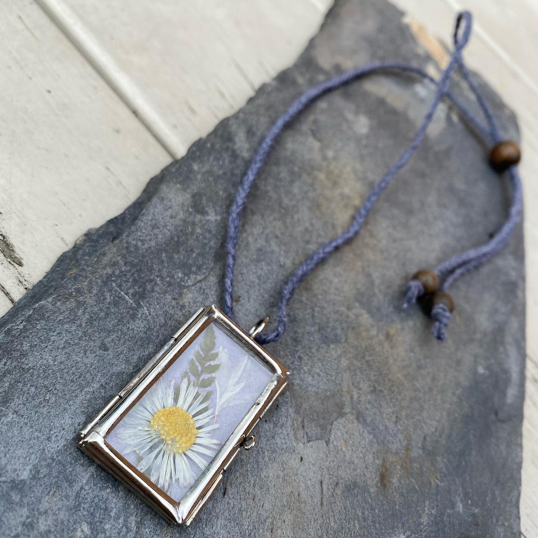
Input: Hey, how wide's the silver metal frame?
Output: 1.0 in
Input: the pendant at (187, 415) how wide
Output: 1.0 in
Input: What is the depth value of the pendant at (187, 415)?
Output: 6.4 in
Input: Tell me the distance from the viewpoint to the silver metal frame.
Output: 6.3 in
